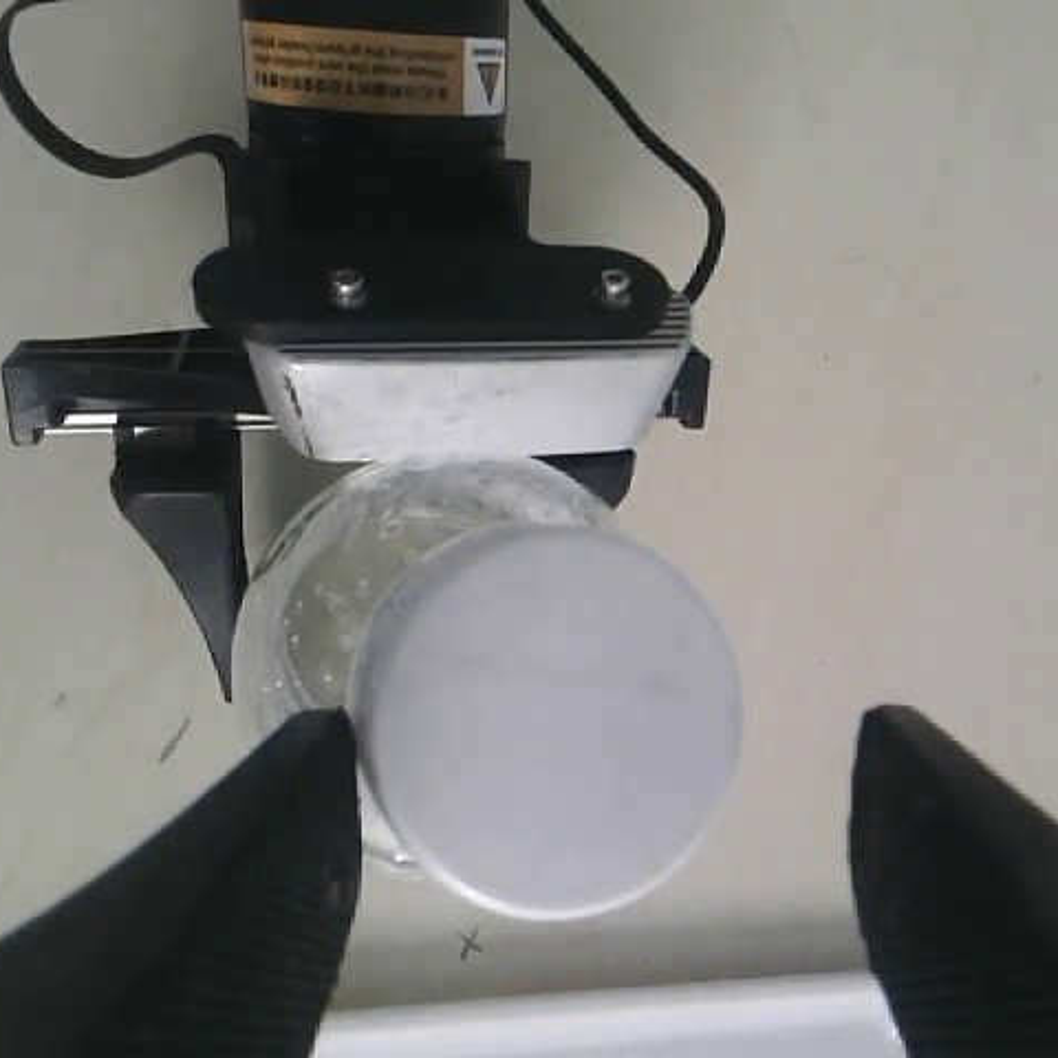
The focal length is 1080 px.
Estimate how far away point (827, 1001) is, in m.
0.360
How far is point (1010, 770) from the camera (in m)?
0.395
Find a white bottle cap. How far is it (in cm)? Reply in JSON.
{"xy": [549, 710], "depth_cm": 10.8}
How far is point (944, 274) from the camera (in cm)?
40.3
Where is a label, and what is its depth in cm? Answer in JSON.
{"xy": [320, 67], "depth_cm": 22.2}
